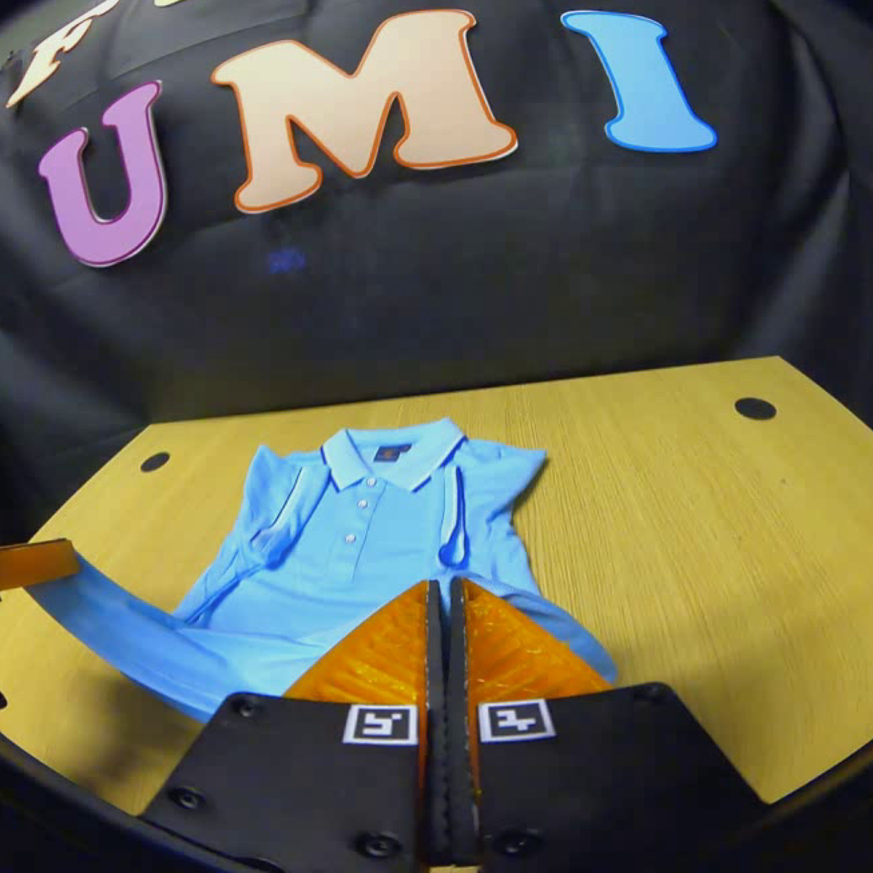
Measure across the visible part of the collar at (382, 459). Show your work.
Physical size ≈ 14.4 cm
Endpoints: (328, 465), (453, 452)
Apparent size = √((453 − 328)² + (465 − 452)²) = 126 px
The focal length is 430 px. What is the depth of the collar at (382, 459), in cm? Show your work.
Depth = focal length × physical size / apparent size = 430 × 14.4 / 126 = 49.1 cm
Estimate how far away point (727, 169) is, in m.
0.40
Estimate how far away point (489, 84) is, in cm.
37.2
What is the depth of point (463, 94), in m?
0.38
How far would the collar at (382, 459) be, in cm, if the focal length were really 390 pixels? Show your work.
Depth = focal length × physical size / apparent size = 390 × 14.4 / 126 = 44.6 cm
